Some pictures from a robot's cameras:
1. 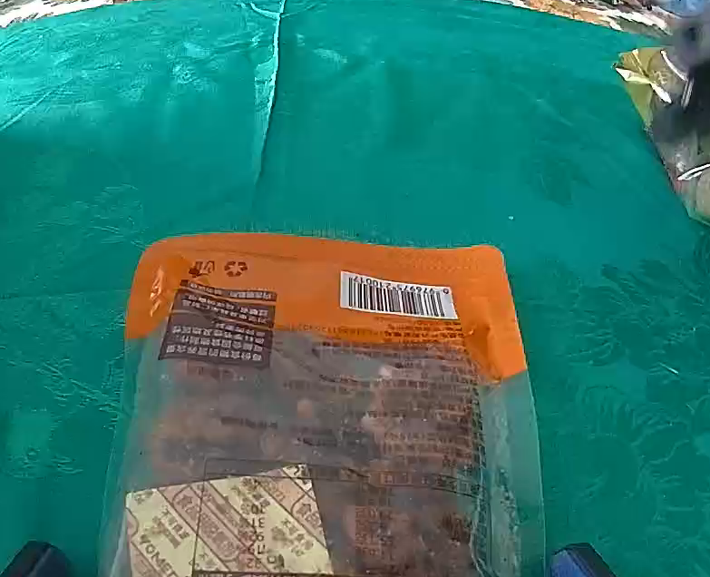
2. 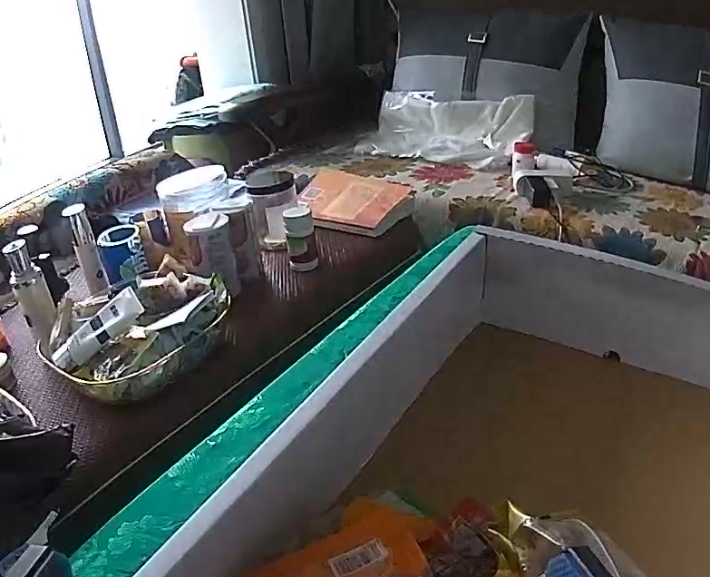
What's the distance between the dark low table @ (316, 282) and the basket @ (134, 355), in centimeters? 31.9
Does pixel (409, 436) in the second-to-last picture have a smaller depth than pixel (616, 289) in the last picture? yes
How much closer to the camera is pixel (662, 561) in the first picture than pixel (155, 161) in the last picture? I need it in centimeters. 120.3
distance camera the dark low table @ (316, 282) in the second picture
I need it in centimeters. 84.7
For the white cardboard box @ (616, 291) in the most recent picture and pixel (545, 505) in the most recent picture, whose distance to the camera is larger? white cardboard box @ (616, 291) in the most recent picture
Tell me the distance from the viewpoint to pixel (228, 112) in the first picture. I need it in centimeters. 23.5
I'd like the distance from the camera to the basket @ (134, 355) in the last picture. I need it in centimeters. 61.0
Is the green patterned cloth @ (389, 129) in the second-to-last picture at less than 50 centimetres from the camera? yes
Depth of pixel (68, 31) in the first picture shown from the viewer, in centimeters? 34.1
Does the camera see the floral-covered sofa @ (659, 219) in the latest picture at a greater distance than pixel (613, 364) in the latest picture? yes
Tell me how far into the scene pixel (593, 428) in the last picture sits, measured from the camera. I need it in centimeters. 42.9
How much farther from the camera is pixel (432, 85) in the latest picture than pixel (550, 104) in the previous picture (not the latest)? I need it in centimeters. 122.0
